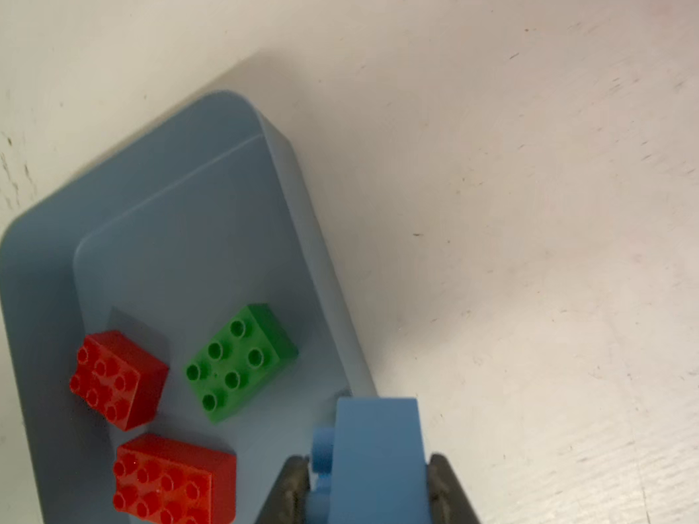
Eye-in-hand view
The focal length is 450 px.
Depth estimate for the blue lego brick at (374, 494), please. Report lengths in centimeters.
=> It's about 7.8 centimeters away.
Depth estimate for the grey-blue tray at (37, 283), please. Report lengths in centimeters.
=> It's about 26.8 centimeters away.
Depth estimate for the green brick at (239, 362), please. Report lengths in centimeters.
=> It's about 21.8 centimeters away.
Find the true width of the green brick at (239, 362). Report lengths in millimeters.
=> 34 millimeters
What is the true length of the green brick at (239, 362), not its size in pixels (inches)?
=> Approximately 2.1 inches.
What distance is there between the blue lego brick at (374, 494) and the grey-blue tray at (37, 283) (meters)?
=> About 0.277 meters.
